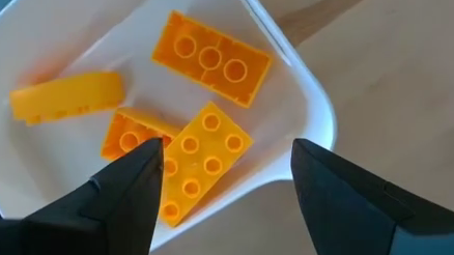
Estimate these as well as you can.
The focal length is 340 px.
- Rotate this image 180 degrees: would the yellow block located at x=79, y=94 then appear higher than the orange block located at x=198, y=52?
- Yes
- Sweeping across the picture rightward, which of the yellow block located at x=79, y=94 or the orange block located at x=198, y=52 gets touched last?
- The orange block
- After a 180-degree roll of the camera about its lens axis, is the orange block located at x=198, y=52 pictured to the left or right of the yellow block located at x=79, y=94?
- Left
